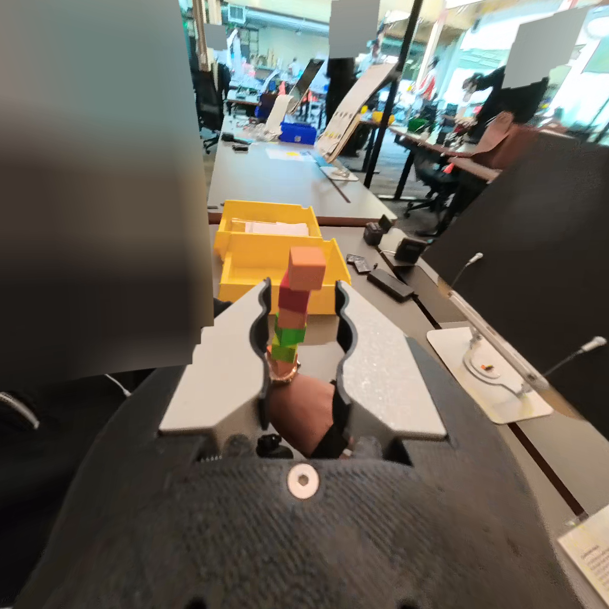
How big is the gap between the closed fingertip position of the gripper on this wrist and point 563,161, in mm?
545

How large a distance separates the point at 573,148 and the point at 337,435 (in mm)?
570

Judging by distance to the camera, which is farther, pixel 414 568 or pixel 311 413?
pixel 311 413

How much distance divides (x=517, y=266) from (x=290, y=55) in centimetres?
623.6

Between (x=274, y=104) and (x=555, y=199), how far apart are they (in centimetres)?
261.3

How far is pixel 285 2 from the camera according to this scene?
432.6 cm

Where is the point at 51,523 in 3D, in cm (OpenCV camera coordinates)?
(-22.7, 19.7, 23.0)

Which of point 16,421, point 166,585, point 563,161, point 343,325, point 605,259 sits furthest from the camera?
point 563,161

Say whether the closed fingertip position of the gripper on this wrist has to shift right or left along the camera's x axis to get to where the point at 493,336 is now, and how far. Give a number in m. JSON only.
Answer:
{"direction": "right", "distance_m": 0.314}

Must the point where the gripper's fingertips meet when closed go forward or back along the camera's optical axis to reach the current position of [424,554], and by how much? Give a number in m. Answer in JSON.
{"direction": "back", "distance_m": 0.112}

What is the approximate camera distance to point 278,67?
471.0cm

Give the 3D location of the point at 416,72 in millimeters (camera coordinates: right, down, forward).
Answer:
(2159, -4486, 4933)

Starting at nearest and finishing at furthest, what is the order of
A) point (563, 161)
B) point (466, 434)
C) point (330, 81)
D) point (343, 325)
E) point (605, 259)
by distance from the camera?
point (466, 434) → point (343, 325) → point (605, 259) → point (563, 161) → point (330, 81)

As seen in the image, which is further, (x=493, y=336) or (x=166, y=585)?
(x=493, y=336)

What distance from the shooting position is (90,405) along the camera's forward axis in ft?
0.885

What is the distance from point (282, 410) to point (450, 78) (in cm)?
674.7

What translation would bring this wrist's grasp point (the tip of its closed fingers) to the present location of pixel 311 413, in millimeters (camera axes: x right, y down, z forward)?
(7, 132, 124)

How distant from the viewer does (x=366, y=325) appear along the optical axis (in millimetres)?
98

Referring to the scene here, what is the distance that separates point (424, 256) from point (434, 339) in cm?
19.6

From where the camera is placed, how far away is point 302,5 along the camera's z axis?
4.355m

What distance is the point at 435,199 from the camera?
9.688 ft

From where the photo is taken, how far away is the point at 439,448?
0.059 meters

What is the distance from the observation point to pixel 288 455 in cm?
24.9

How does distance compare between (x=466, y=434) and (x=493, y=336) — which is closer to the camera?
(x=466, y=434)

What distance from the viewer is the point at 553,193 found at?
1.372 ft

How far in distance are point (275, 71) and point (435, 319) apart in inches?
213.83

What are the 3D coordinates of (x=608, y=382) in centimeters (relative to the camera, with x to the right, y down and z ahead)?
(38.3, 9.8, 32.2)
